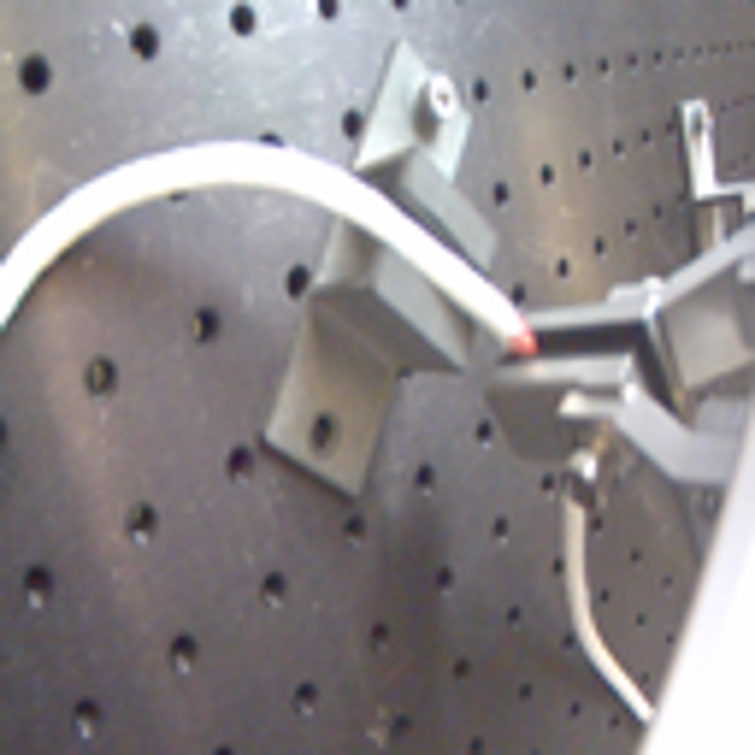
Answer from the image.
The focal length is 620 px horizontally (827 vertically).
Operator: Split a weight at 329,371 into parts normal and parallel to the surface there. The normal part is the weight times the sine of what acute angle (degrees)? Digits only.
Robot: 89
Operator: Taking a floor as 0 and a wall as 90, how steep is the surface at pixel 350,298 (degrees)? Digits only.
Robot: 89
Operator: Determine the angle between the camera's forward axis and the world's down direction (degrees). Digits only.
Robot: 36
